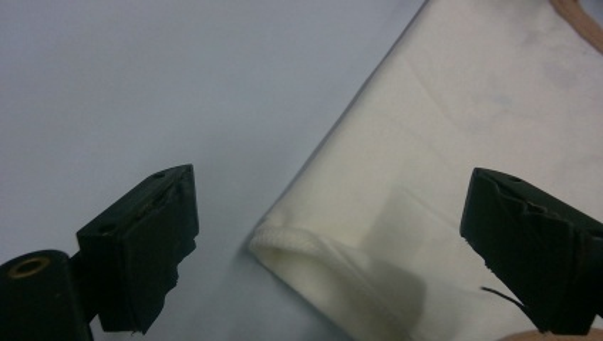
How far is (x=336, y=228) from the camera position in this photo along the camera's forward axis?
0.428 feet

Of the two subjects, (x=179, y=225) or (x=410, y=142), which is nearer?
(x=179, y=225)

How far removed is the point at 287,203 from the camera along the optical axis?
0.13m

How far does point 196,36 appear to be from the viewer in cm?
18.2

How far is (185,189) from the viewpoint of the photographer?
8.7 cm

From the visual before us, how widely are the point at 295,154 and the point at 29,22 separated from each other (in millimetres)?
173

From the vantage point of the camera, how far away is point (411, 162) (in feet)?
0.49

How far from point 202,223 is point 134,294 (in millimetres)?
63

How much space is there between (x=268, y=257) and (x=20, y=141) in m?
0.12

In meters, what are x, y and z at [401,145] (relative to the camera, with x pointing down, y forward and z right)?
(-0.013, 0.154, 0.050)

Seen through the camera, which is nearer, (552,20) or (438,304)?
(438,304)

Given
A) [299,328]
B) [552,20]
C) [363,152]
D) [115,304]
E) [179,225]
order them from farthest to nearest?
1. [552,20]
2. [363,152]
3. [299,328]
4. [179,225]
5. [115,304]

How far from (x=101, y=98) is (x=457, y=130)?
18.3 centimetres

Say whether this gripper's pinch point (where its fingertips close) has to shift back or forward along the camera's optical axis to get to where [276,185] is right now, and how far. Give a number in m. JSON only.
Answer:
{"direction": "forward", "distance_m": 0.024}

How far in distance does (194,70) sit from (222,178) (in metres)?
0.07

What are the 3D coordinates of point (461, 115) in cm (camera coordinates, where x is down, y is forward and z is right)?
(-3.0, 16.8, 8.8)

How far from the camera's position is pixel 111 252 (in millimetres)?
60

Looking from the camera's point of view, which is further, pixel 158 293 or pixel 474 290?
pixel 474 290

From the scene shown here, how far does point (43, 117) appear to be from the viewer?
0.14m

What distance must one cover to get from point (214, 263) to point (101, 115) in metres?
0.09

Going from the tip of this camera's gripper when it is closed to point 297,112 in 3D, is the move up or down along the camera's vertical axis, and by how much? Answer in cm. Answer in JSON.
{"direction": "up", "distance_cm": 3.7}

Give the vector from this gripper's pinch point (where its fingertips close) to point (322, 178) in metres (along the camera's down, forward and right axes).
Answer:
(-0.004, 0.028, 0.000)

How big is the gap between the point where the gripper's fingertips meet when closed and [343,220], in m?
0.03

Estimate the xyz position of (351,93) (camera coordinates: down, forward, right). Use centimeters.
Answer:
(-4.3, 17.0, 2.8)

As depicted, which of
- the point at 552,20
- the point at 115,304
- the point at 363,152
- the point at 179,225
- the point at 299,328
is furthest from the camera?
the point at 552,20

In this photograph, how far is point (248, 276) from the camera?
11.8 cm

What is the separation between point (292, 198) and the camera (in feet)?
0.44
